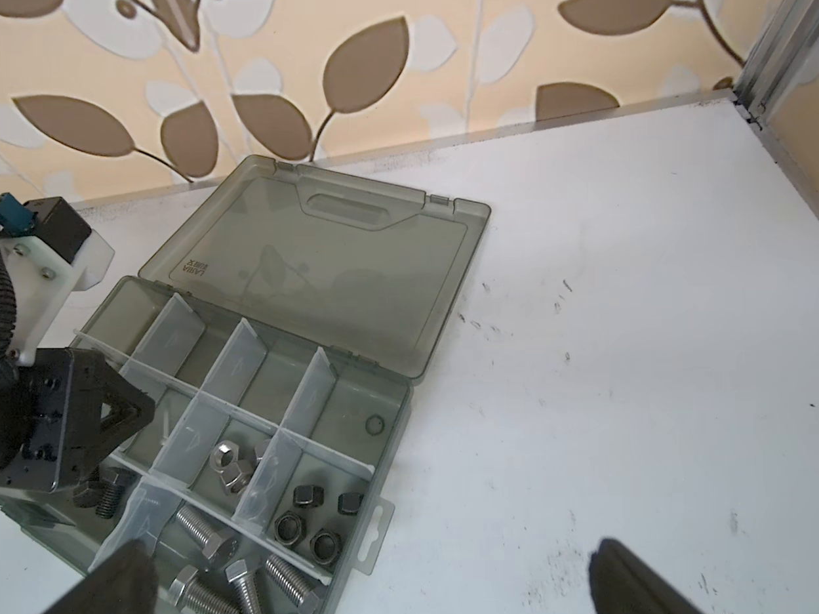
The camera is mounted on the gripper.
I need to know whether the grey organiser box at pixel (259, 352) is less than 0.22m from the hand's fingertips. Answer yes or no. No.
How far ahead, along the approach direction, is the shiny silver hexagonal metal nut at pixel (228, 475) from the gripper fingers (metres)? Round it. 0.19
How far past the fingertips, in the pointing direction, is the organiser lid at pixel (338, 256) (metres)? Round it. 0.36
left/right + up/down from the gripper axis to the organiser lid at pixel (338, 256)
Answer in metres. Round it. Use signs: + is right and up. [-0.03, -0.07]
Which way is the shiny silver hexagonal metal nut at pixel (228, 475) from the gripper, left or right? left
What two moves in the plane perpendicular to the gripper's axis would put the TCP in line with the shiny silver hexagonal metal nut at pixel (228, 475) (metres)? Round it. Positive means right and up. [-0.11, -0.17]
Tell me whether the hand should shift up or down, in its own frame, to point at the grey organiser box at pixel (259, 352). down
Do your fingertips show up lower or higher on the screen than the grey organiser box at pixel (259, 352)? Lower.
